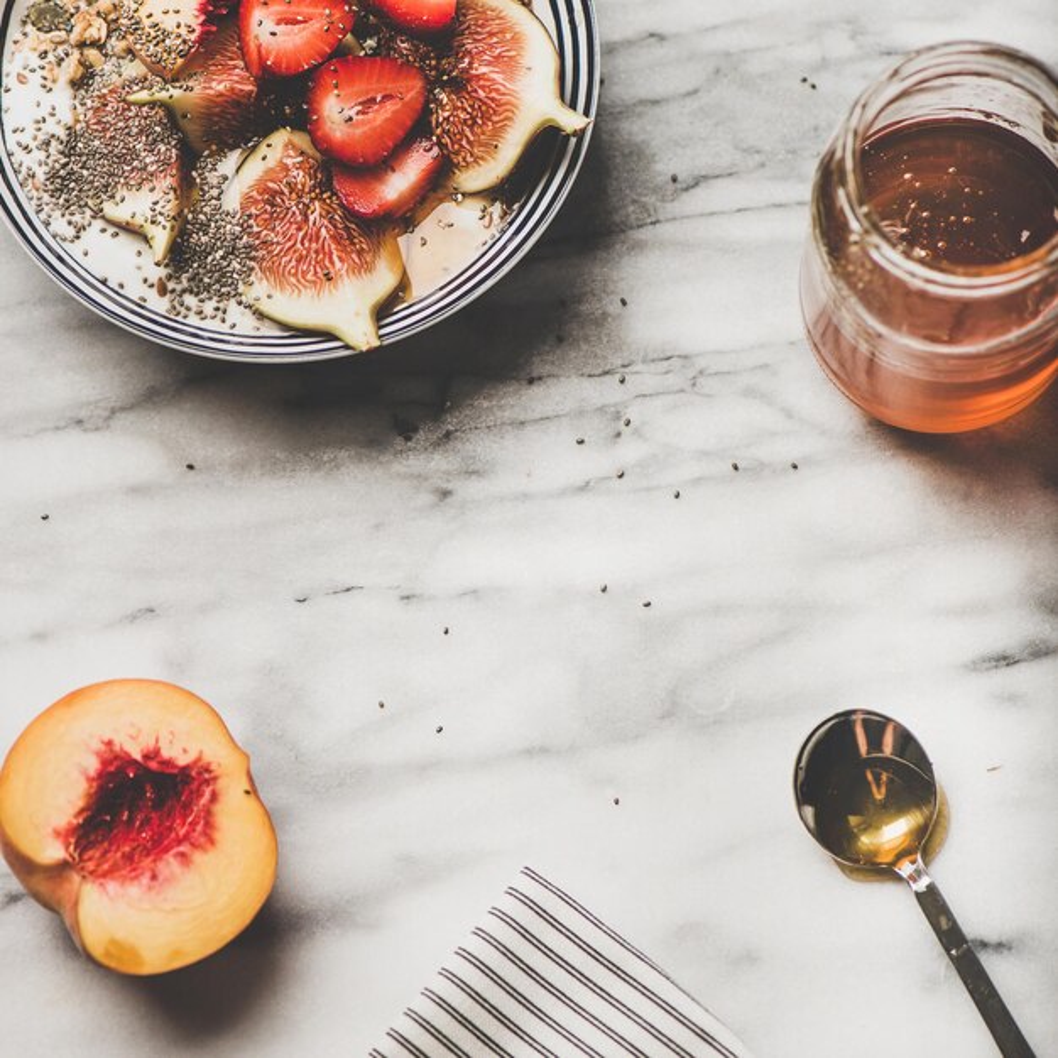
### please estimate depth for the red strawberry at pixel (364, 107)
I need it in inches.
17.9 inches

### Work out how far the spoon handle at pixel (965, 962) is from the camera's viewpoint. I need it in inches.
17.8 inches

### camera to the spoon bowl at pixel (866, 790) distance pls
I need it in inches.
18.1 inches

### What distance separates the spoon bowl at pixel (866, 790) from the spot at (115, 861) (inches)?
7.0 inches

### The fig slice at pixel (311, 244) — depth (inches)?
18.4 inches

### How far away does the spot at (364, 239) sit from the point where this was shot (inches)?
18.3 inches

